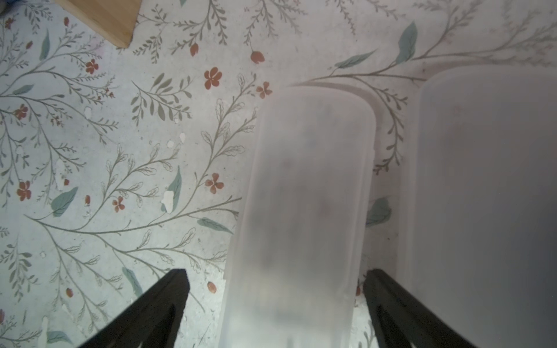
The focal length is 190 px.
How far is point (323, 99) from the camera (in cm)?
13.9
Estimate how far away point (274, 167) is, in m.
0.140
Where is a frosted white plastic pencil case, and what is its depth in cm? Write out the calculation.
Pixel: (304, 196)
Endpoints: (242, 212), (364, 230)
Apparent size = √((364 − 242)² + (230 − 212)²) = 123 px
Actual size ≈ 8.3 cm
Distance from the camera = focal length × actual size / apparent size = 190 × 8.3 / 123 = 12.8 cm
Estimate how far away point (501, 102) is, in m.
0.117
